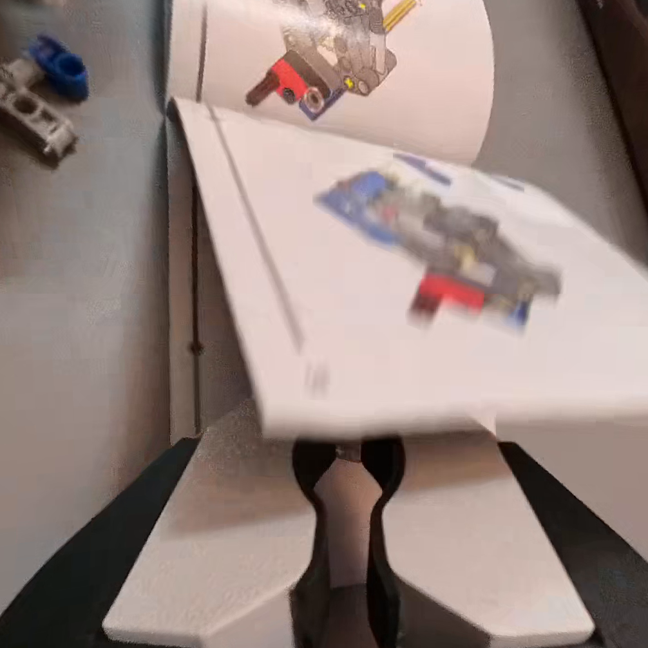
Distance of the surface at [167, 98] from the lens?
About 15.8 cm from the camera.

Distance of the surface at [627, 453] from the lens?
About 18.7 cm from the camera.

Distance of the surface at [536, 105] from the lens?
About 22.6 cm from the camera.

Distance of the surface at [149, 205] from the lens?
About 14.9 cm from the camera.

